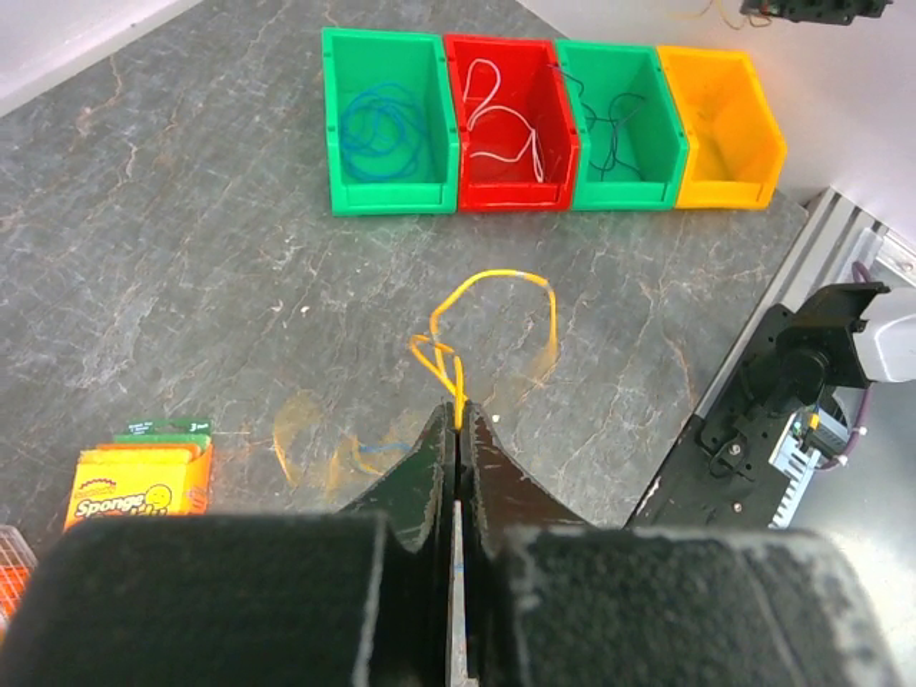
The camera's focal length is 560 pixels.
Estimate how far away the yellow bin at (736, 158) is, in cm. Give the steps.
Physical size ≈ 18.6 cm
Edge pixels: (717, 50), (734, 208)
Size in pixels = √((734 − 717)² + (208 − 50)²) = 159 px
Distance = focal length × physical size / size in pixels = 560 × 18.6 / 159 = 65.5 cm
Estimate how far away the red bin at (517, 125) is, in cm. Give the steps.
Physical size ≈ 18.4 cm
Edge pixels: (507, 40), (521, 209)
Size in pixels = √((521 − 507)² + (209 − 40)²) = 170 px
Distance = focal length × physical size / size in pixels = 560 × 18.4 / 170 = 60.6 cm
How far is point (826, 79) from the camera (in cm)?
61.7
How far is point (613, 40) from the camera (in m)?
0.735
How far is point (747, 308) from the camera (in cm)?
61.4
